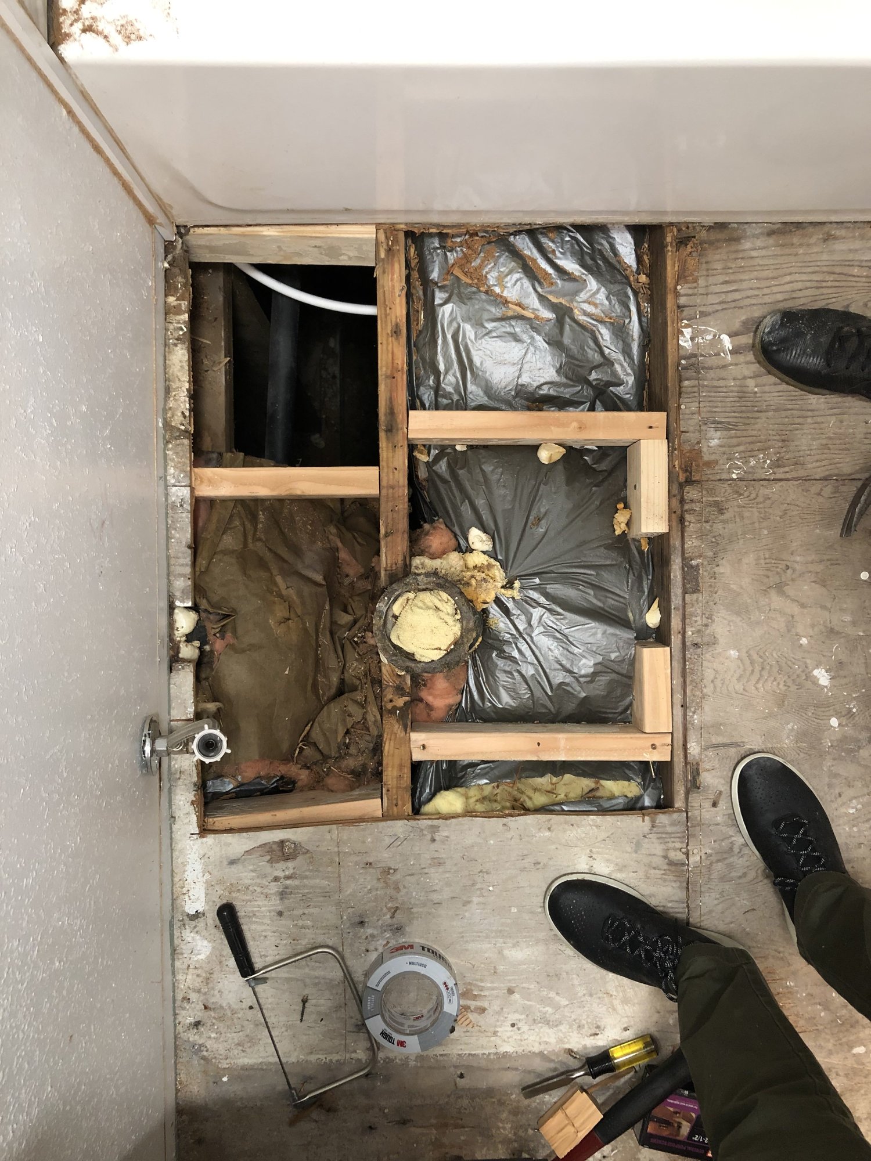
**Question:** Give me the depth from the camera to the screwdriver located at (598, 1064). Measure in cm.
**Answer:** Approx. 92.6 centimetres.

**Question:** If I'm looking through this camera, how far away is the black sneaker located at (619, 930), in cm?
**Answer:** Approx. 90.5 centimetres.

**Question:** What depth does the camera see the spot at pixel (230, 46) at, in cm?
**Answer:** Approx. 58.9 centimetres.

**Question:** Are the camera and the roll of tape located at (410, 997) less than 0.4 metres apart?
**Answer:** No.

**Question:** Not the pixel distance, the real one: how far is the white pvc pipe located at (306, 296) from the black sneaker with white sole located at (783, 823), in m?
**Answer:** Approx. 0.894 metres.

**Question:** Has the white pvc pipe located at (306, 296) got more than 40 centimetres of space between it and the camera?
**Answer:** Yes.

